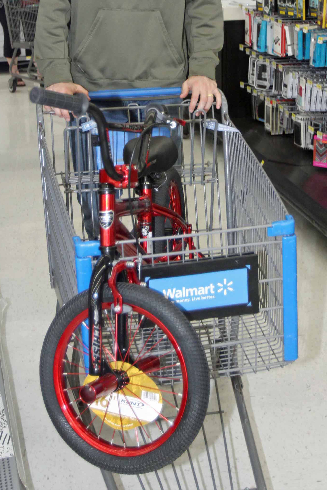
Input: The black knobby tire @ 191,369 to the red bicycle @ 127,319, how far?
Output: I get 0.2 m.
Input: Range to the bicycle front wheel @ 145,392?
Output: About 1.9 m.
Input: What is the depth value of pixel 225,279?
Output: Depth: 1.8 m.
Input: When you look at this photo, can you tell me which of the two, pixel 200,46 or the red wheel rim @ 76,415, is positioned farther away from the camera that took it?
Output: Pixel 200,46 is further away.
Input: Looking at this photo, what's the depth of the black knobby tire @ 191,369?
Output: Maybe 1.7 m.
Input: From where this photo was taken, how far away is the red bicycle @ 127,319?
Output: About 1.8 m from the camera.
